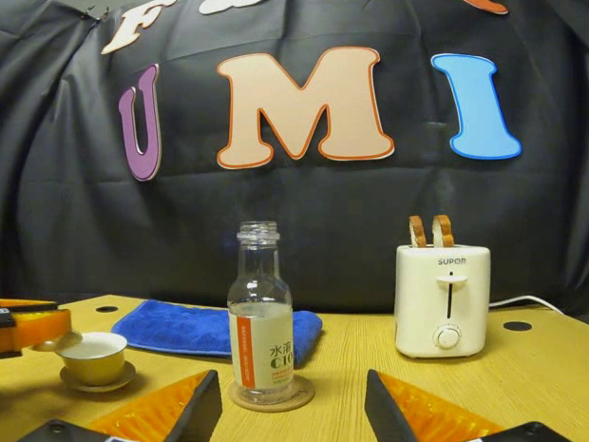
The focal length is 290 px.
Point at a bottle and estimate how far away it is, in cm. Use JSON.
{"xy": [257, 297], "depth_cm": 25.5}
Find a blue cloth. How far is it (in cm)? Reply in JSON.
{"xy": [164, 326], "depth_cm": 41.8}
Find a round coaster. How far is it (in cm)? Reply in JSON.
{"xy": [304, 395], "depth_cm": 26.7}
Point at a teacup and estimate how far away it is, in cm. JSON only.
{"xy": [93, 357], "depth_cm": 21.6}
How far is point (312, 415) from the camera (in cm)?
23.3
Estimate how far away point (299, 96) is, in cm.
50.4
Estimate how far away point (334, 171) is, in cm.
53.8
